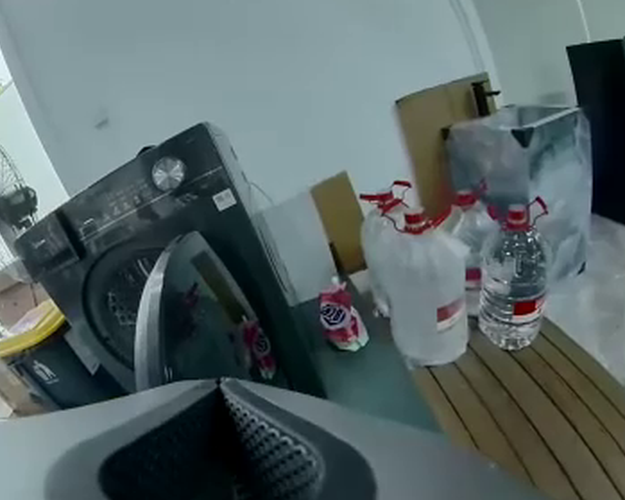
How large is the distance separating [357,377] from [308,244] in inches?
22.57

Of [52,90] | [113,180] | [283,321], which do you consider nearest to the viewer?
[113,180]

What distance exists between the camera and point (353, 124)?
1269 mm

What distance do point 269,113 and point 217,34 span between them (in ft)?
1.44

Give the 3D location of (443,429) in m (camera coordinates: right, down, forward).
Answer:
(0.404, 0.498, 0.713)

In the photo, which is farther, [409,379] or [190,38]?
[190,38]

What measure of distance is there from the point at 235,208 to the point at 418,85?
125.4cm

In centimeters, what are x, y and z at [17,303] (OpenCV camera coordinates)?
(-174.5, 35.0, 98.3)

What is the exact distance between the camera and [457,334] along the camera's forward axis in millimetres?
897

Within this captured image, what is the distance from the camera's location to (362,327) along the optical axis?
0.97 m

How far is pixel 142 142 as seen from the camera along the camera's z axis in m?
1.06

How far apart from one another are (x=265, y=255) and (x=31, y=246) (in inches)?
23.26

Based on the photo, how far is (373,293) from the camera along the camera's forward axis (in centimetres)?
127.2

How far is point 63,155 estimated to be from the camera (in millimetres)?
962

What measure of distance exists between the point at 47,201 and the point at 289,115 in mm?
1721

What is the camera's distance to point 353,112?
1.25 meters

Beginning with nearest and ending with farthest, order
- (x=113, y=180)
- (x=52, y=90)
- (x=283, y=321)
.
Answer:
(x=113, y=180) → (x=283, y=321) → (x=52, y=90)

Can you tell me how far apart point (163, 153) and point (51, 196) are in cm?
167.0

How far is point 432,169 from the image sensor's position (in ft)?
4.61

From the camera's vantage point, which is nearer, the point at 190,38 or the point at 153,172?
the point at 153,172

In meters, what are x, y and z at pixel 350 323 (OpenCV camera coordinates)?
(0.133, 0.247, 0.938)

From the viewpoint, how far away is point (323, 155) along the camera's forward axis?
1.29 m
